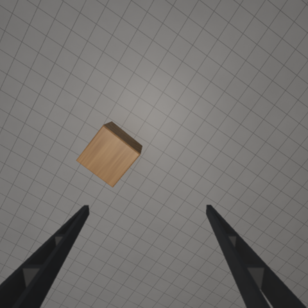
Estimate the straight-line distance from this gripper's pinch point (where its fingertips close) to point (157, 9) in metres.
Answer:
0.206

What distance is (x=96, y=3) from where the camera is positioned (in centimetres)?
21.2

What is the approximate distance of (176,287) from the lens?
0.970 ft

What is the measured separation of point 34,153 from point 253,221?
0.291 m

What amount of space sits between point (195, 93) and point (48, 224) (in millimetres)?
250

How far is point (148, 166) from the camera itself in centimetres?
25.3

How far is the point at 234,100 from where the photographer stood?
9.28 inches

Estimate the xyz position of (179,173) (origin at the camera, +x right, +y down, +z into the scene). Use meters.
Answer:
(0.032, 0.024, 0.256)

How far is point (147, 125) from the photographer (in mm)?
241

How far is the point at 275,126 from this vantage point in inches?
9.57

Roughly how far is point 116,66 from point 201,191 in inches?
7.11

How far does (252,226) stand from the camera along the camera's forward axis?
10.79 inches

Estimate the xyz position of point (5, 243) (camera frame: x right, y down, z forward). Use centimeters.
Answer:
(-19.9, 12.0, 27.6)

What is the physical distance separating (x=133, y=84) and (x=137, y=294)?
0.290 m

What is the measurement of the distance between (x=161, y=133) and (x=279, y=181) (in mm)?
163

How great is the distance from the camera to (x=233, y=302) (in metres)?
0.303

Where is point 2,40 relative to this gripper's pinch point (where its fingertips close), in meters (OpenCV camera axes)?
(-0.157, -0.154, 0.099)

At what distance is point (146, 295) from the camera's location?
0.299 m

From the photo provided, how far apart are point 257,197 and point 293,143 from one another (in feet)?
0.259

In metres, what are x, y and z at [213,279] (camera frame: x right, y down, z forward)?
(0.086, 0.179, 0.293)
